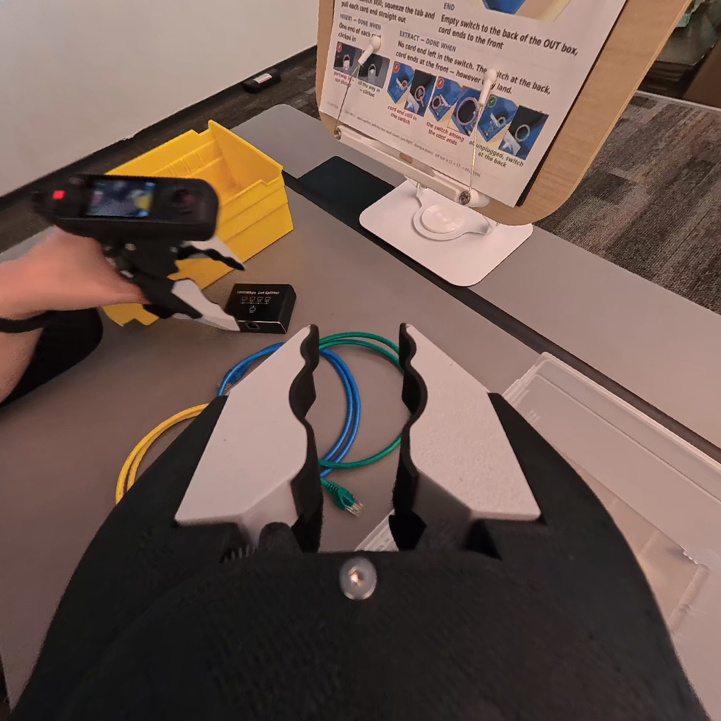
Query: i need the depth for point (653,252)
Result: About 1288mm from the camera.
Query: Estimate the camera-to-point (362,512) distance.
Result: 313mm, roughly.
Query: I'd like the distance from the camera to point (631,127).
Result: 1706mm or so.
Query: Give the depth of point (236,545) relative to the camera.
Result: Maybe 63mm.
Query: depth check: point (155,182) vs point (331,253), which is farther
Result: point (331,253)
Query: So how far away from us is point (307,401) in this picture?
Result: Close to 109mm.
